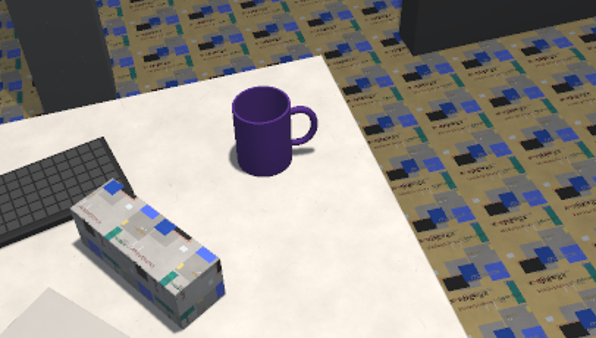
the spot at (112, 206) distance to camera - 91.6 centimeters
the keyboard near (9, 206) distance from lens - 99.5 centimeters
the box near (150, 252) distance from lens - 86.3 centimeters
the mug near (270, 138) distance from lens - 99.9 centimeters
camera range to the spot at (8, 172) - 104.7 centimeters
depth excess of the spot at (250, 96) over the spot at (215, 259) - 18.4 centimeters
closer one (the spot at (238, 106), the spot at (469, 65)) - the spot at (238, 106)
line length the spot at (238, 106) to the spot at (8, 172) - 35.1 centimeters
